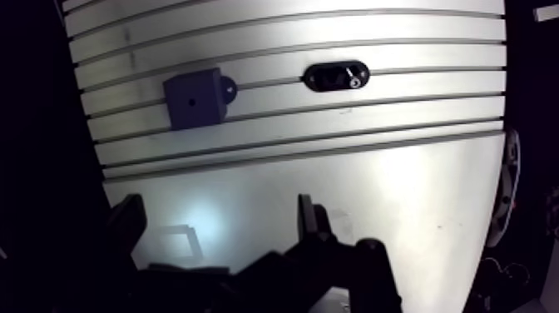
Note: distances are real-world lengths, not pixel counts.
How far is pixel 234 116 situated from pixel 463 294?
2.333 feet

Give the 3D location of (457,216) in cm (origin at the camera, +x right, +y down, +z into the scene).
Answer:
(37.6, 10.7, 58.1)

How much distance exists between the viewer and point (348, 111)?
511 mm

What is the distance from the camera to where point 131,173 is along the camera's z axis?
0.553 m

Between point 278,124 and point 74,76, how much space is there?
38.6cm

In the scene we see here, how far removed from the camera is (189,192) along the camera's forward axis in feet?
1.816

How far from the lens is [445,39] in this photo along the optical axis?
465 millimetres

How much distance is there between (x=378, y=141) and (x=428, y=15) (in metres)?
0.238

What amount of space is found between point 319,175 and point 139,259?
0.417 m

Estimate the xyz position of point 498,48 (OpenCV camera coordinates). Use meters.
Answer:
(0.415, -0.217, 0.458)

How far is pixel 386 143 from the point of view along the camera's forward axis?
53.2 cm

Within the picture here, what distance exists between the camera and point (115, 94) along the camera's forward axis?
49.2cm

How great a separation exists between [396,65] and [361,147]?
0.503 feet

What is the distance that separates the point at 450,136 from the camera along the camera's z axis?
526mm

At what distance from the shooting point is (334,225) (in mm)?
582

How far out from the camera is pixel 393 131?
52.7 centimetres

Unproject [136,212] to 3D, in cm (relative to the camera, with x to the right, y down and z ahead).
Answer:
(-7.5, 2.5, 15.7)

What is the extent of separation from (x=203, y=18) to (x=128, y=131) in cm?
23.4

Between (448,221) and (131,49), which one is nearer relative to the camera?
(131,49)

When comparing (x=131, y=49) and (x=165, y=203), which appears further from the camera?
(x=165, y=203)

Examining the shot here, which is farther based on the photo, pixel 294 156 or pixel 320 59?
pixel 294 156

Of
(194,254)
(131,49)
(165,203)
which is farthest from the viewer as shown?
(194,254)

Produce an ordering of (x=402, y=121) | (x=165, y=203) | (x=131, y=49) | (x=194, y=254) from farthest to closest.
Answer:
(x=194, y=254)
(x=165, y=203)
(x=402, y=121)
(x=131, y=49)
